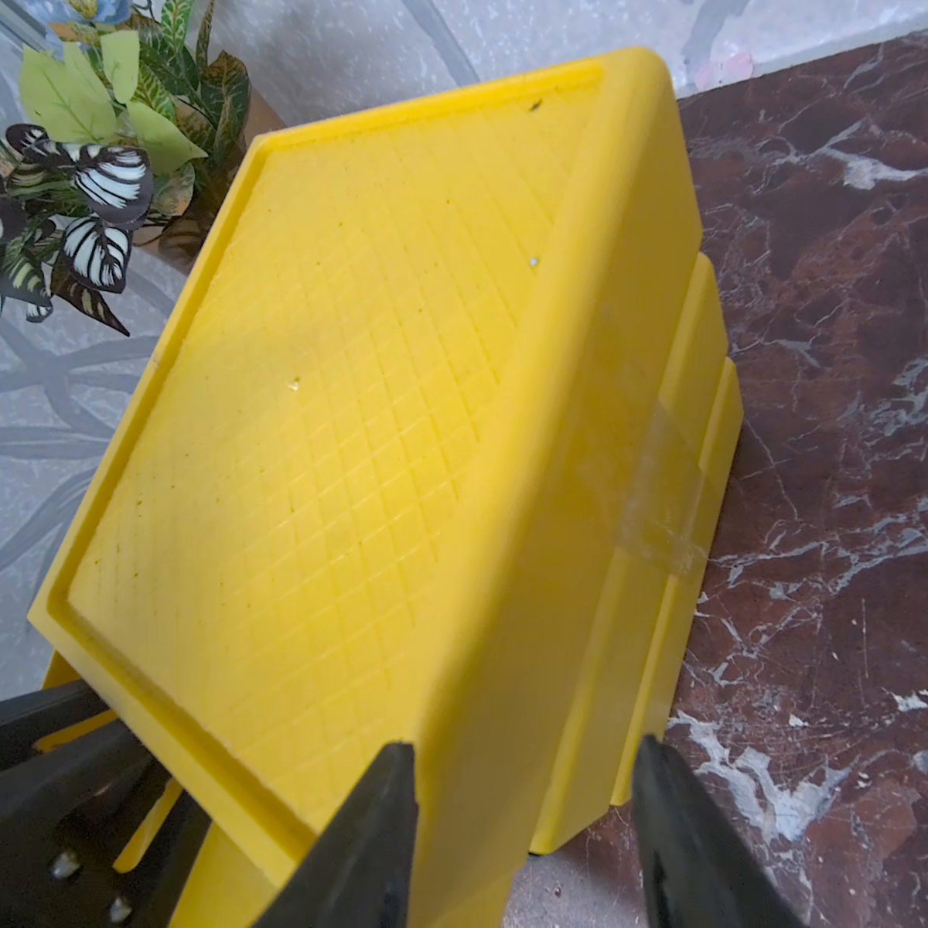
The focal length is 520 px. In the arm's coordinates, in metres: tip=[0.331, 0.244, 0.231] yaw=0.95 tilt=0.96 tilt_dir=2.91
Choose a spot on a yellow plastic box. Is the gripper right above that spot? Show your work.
Yellow plastic box: pixel (393, 530)
Spot straight below the gripper: (725, 725)
Error right in the picture ≈ -0.036 m
Error up in the picture ≈ 0.045 m
Picture right, in the arm's axes = (cos(yaw), sin(yaw)) = (cos(0.95), sin(0.95)) = (0.582, 0.813)
Picture up, in the arm's axes = (-sin(yaw), cos(yaw)) = (-0.813, 0.582)
Move = error right · picture right + error up · picture up = -0.036 · (0.582, 0.813) + 0.045 · (-0.813, 0.582) = (-0.058, -0.003) m
Target = tip + move = (0.331, 0.244) + (-0.058, -0.003) = (0.273, 0.241) m
Length of the move = √((-0.058)² + (-0.003)²) = 0.058 m
Lined up (within 0.02 m)? 0.058 ≥ 0.02, so no
